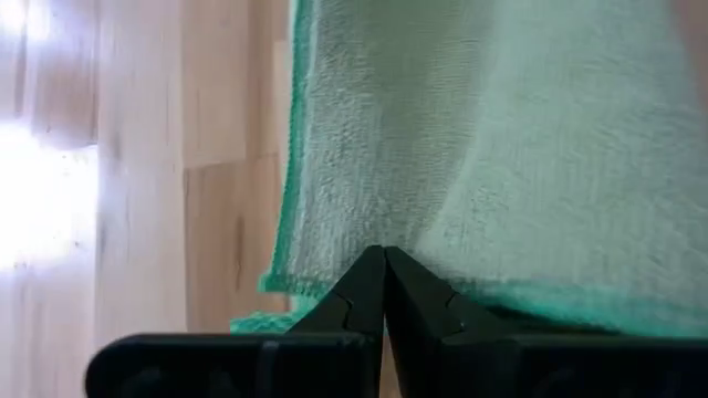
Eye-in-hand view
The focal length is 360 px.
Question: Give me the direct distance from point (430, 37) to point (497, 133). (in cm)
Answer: Best guess: 3.7 cm.

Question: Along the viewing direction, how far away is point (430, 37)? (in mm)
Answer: Around 113 mm.

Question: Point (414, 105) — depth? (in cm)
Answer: 11.1 cm, roughly.

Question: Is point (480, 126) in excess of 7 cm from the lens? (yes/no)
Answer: yes

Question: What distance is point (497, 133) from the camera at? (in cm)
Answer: Its depth is about 10.7 cm.

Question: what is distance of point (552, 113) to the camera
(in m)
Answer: It's roughly 0.106 m from the lens.

